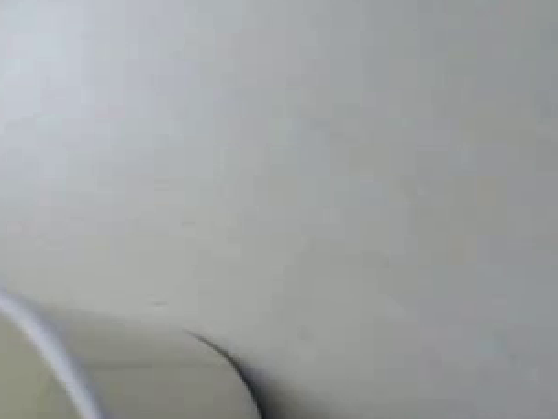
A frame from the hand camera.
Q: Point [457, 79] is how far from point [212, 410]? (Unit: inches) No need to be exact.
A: approximately 3 inches
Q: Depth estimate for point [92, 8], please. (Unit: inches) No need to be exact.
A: approximately 8 inches
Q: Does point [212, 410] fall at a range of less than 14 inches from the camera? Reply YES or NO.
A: YES
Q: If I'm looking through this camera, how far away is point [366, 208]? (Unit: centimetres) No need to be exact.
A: approximately 18 centimetres
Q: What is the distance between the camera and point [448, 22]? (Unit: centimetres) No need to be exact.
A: approximately 18 centimetres
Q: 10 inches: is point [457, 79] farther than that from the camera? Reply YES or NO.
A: NO
